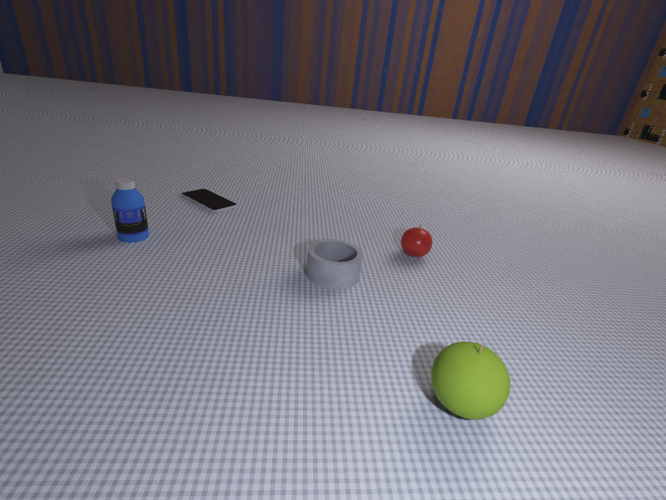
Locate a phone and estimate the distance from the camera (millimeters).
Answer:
(209, 201), 892 millimeters

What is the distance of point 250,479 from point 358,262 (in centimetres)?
36.1

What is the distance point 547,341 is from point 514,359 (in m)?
0.09

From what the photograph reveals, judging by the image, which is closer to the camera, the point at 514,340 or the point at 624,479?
the point at 624,479

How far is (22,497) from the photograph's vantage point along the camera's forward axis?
29.9cm

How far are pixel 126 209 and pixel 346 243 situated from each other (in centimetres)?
40.1

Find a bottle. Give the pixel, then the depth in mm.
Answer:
(129,212), 663 mm

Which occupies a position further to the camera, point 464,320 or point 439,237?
point 439,237

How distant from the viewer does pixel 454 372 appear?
0.39m

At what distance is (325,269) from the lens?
1.982 feet

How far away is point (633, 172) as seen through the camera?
1.84 m

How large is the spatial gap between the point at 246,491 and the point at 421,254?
525mm

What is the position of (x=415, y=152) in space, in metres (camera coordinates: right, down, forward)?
(0.388, -0.454, 1.713)

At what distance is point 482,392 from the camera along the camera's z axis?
37.3 centimetres

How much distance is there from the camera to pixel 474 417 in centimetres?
38.7

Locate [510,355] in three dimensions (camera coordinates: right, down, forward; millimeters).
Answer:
(251, 149, 516)

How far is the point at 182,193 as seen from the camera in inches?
36.15

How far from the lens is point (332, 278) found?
1.998ft

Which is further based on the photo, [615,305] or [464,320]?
[615,305]
